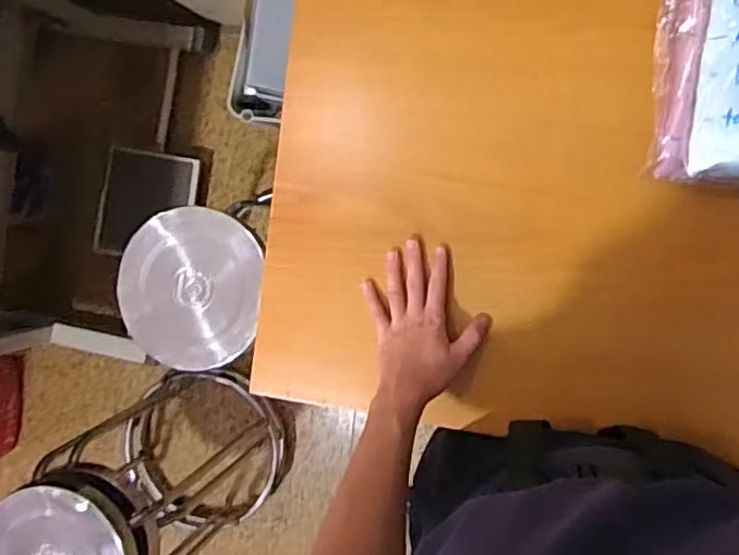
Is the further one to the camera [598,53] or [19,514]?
[19,514]

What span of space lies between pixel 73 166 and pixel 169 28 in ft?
1.39

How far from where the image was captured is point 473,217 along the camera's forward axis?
71.8 cm

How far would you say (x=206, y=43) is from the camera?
151.5 centimetres

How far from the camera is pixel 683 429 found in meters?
0.67

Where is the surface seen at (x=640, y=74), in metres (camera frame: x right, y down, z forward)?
(0.302, -0.226, 0.654)

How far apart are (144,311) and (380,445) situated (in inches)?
24.23

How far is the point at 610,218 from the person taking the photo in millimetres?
687

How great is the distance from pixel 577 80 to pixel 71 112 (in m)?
1.32

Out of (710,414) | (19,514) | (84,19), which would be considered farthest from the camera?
(84,19)

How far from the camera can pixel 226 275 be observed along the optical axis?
3.584 ft

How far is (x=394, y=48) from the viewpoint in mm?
704

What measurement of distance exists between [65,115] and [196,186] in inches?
14.45

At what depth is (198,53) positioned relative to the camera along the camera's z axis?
152.5 centimetres

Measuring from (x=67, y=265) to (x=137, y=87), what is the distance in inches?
19.08

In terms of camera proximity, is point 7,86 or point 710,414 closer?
point 710,414

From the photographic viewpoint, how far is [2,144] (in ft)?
3.96

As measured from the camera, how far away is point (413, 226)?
73.0cm

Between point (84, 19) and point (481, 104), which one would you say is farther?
point (84, 19)

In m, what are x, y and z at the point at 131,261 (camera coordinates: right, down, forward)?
(-0.382, -0.034, 1.089)

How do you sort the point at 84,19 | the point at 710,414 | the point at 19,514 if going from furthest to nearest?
the point at 84,19, the point at 19,514, the point at 710,414

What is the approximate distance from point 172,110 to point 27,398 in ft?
2.54

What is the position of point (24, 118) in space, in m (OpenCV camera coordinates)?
(-0.797, -0.382, 1.550)
